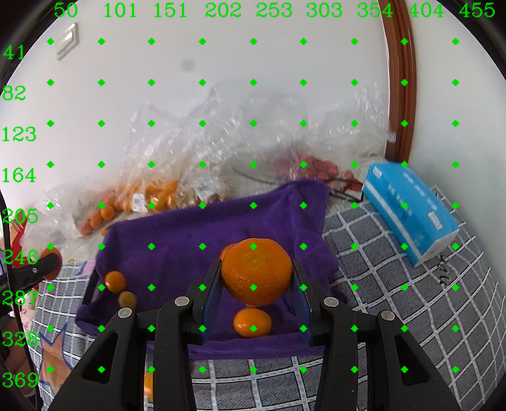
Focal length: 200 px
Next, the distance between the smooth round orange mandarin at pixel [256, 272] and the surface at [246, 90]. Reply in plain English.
The distance separating the smooth round orange mandarin at pixel [256, 272] and the surface at [246, 90] is roughly 37.3 cm.

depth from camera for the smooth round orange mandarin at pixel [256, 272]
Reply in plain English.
From the viewpoint of this photo, the smooth round orange mandarin at pixel [256, 272] is 9.4 cm away.

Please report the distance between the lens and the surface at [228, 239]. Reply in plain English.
The distance from the camera to the surface at [228, 239] is 27.2 cm.

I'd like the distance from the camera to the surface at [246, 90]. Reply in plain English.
Measured from the camera, the surface at [246, 90] is 33.9 cm away.

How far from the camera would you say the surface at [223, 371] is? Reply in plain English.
The surface at [223, 371] is at a depth of 14.8 cm.

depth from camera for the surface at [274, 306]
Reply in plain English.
The camera is separated from the surface at [274, 306] by 18.8 cm.

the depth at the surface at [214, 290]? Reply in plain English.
From the viewpoint of this photo, the surface at [214, 290] is 8.5 cm away.

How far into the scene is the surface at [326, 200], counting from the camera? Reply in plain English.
From the viewpoint of this photo, the surface at [326, 200] is 28.2 cm away.

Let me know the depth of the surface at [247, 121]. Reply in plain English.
The z-distance from the camera to the surface at [247, 121] is 23.2 cm.

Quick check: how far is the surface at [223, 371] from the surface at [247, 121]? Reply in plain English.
Measured in 3D, the distance from the surface at [223, 371] to the surface at [247, 121] is 29.1 cm.

